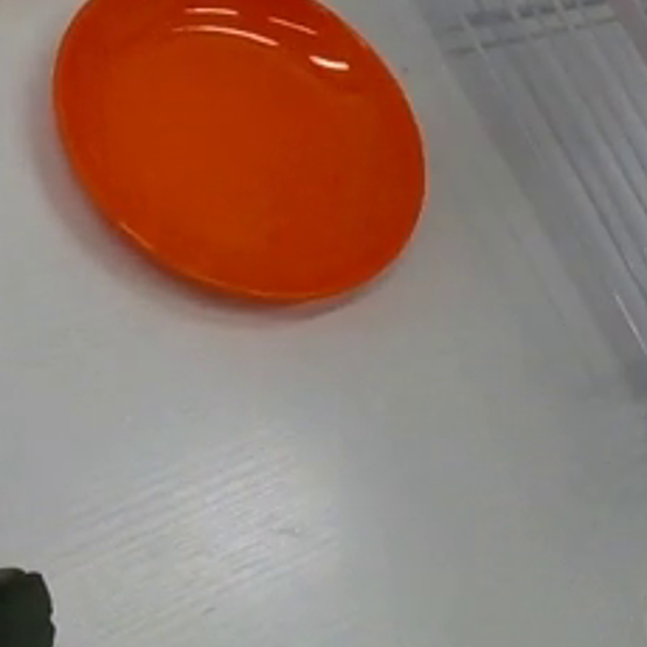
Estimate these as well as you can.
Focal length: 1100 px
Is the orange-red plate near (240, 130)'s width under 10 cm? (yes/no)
No
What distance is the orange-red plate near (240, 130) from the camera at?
Around 43.6 cm
